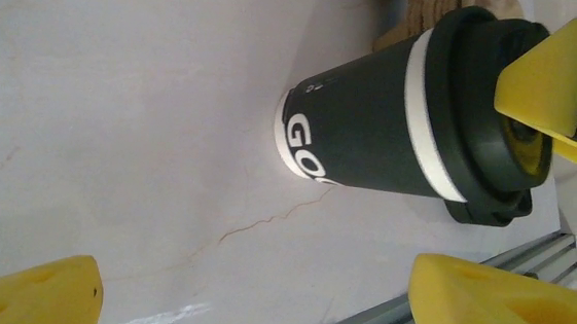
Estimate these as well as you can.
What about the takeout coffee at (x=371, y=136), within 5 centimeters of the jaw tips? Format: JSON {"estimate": false}
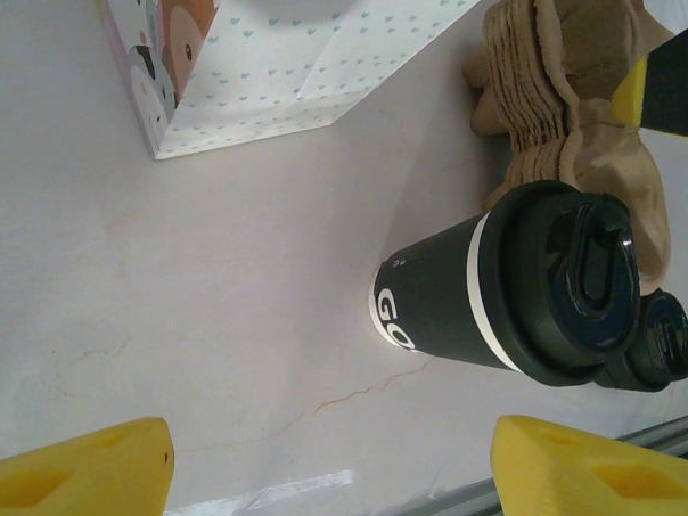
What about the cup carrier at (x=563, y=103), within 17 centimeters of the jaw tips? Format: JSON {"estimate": false}
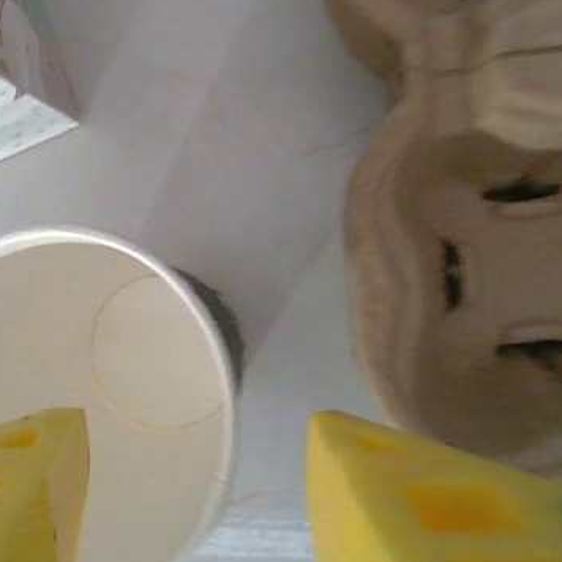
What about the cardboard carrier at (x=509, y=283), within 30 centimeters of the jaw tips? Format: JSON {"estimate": true}
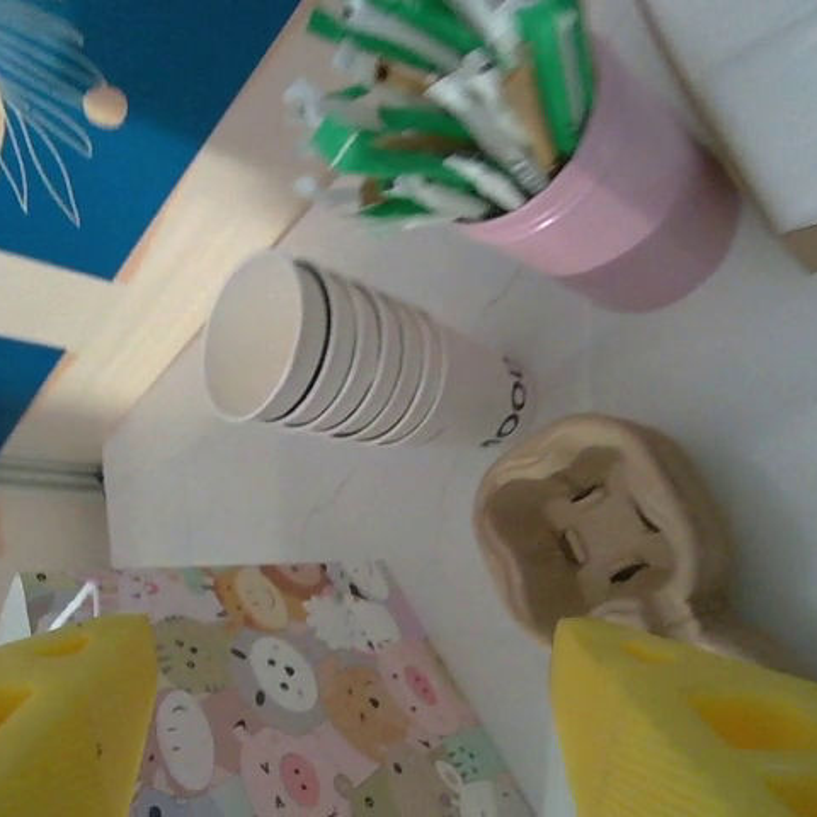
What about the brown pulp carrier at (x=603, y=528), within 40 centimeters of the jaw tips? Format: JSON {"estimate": true}
